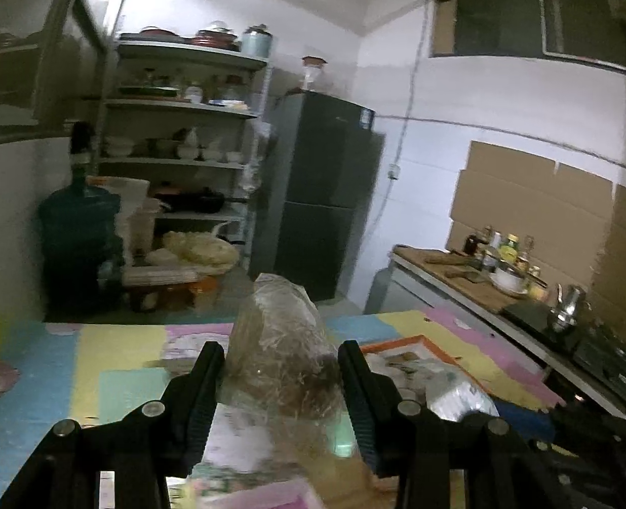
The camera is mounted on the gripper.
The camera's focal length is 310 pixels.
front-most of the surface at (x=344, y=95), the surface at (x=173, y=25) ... the surface at (x=173, y=25)
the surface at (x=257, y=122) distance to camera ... 1.8m
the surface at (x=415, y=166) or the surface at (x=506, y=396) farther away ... the surface at (x=415, y=166)
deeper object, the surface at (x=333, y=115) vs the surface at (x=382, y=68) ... the surface at (x=382, y=68)
